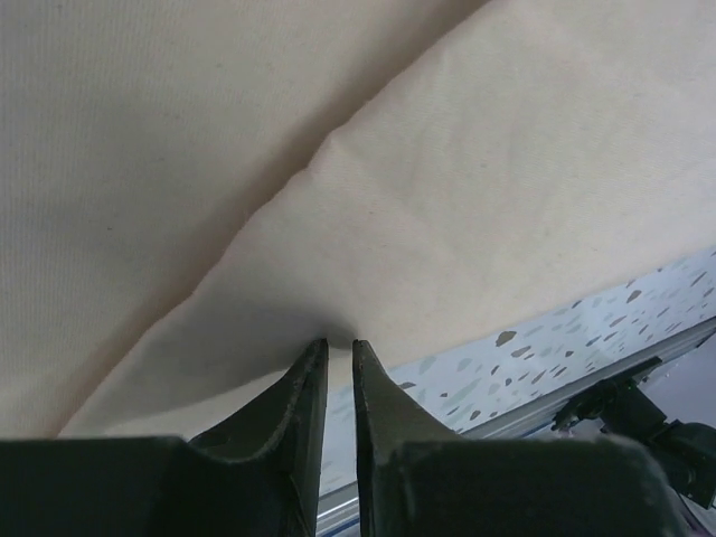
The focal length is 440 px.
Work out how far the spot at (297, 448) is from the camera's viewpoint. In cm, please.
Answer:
~7.7 centimetres
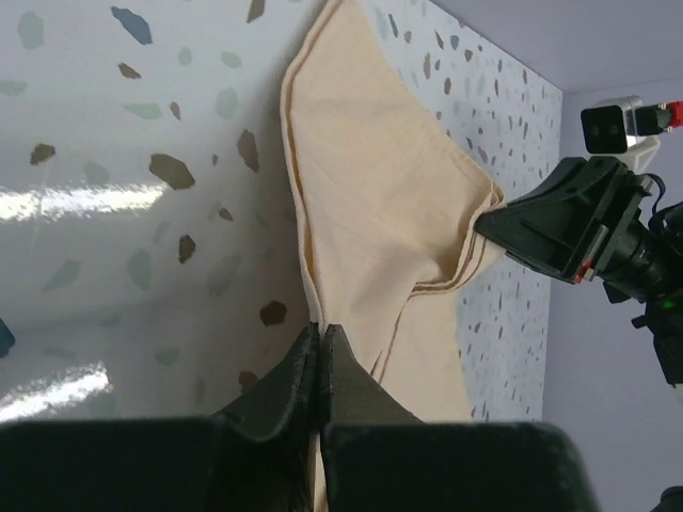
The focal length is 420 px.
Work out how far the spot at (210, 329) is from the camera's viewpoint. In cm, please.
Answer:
~19.7 centimetres
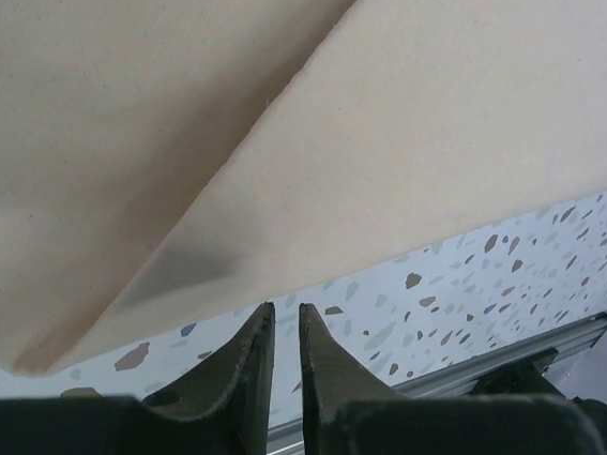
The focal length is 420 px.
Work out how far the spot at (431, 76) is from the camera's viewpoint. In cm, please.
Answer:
~20.2 centimetres
